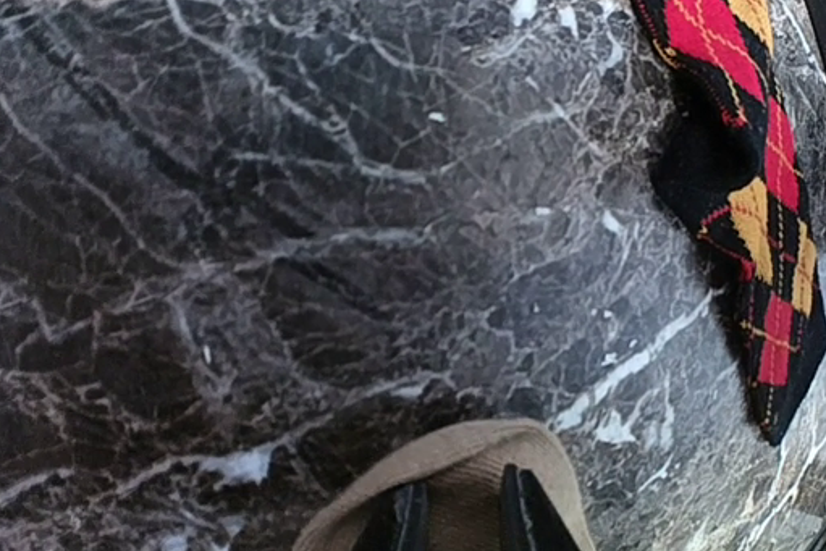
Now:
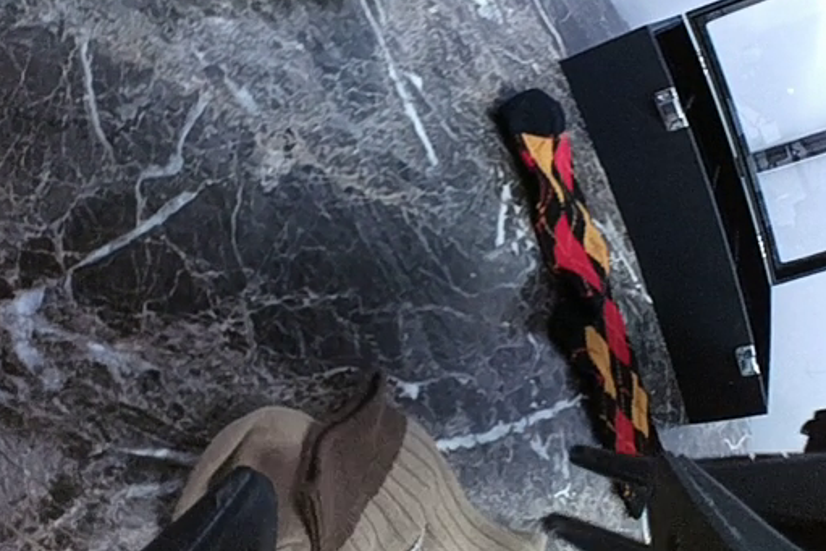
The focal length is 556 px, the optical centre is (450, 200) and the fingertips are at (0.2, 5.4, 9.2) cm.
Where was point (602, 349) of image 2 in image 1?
[756, 201]
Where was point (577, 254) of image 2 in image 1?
[716, 19]
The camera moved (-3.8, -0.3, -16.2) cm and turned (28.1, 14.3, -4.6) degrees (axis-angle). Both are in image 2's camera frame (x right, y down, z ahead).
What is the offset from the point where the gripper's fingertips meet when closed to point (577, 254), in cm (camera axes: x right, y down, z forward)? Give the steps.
Match in image 1: (716, 19)
Lens distortion: too large to triangulate
Depth by eye ≈ 32.6 cm
Right of the camera ≈ 7.7 cm
Down from the camera ≈ 3.3 cm
Offset = (right, down, depth) - fingertips = (7.7, 3.3, 32.6) - (0.2, 5.4, 9.2) = (7.5, -2.1, 23.4) cm
Between the fingers? no
